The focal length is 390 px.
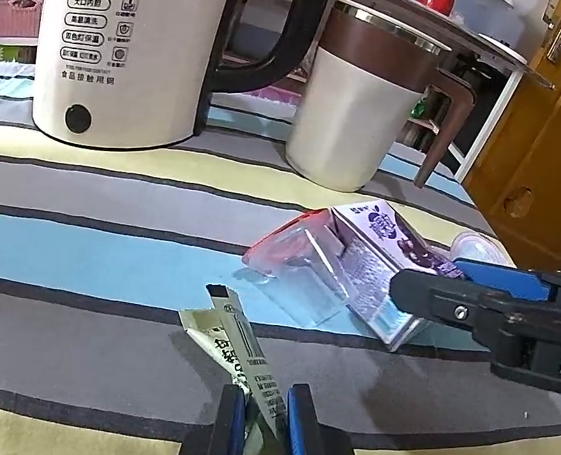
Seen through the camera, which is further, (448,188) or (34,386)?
(448,188)

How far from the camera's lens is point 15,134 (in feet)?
0.75

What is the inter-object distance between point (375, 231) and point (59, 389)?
0.521 ft

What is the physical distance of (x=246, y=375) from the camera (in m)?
0.11

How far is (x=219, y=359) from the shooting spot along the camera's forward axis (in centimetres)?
11.6

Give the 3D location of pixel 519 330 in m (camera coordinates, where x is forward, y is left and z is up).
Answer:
(0.094, -0.069, -0.027)

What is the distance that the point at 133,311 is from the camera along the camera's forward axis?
152 mm

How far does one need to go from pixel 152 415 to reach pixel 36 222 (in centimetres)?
11.8

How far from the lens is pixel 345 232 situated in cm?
19.1

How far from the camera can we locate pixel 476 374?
187 millimetres

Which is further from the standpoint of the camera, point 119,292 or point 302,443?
point 119,292

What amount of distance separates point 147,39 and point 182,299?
0.530 feet

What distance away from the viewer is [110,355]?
0.431 ft

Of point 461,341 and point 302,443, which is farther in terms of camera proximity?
point 461,341

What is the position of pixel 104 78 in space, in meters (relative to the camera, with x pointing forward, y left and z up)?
(0.218, 0.108, 0.098)

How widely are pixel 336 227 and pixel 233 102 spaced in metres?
0.24

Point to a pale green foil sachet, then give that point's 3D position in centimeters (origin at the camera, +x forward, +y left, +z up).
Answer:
[238,350], at (11.7, 1.3, -3.8)

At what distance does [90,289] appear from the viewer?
15.3 centimetres

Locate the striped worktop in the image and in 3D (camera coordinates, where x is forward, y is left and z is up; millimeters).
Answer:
[17, 262], at (149, 119, -11)
